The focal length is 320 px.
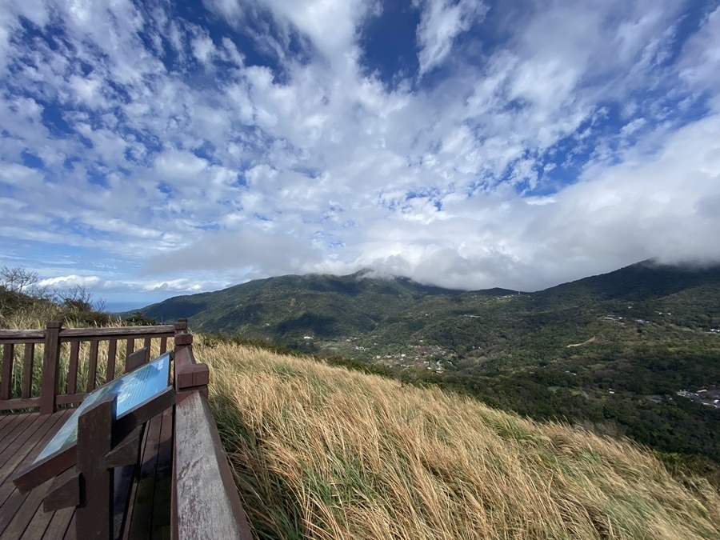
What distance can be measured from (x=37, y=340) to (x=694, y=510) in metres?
7.07

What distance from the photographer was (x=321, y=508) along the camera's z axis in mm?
2117

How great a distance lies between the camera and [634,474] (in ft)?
12.6

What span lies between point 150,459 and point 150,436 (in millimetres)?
463

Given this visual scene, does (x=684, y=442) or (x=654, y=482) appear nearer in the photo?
(x=654, y=482)

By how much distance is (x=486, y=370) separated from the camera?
54406mm

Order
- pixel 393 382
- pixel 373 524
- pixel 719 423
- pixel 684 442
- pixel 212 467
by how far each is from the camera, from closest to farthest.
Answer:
pixel 212 467 < pixel 373 524 < pixel 393 382 < pixel 684 442 < pixel 719 423

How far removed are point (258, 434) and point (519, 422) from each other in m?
4.19

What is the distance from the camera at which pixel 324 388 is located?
4934 millimetres

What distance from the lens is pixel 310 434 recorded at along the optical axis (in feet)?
9.87

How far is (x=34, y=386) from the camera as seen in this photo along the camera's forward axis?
176 inches

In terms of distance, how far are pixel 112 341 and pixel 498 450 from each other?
14.7ft

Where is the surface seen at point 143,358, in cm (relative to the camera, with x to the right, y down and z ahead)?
(-183, 74, 274)

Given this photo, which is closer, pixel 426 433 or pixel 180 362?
pixel 180 362

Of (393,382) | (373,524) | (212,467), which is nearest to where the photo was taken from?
(212,467)

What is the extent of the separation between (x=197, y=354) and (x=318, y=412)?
14.2ft

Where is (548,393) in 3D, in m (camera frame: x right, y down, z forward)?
(14.79, 9.67, 25.39)

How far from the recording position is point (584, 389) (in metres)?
33.0

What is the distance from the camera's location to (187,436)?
49.4 inches

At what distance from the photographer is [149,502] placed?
2098 mm

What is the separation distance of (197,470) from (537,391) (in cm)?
2917

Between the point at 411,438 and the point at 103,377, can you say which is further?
the point at 103,377

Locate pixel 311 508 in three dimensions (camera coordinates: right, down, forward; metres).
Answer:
(-0.33, 1.61, 2.19)
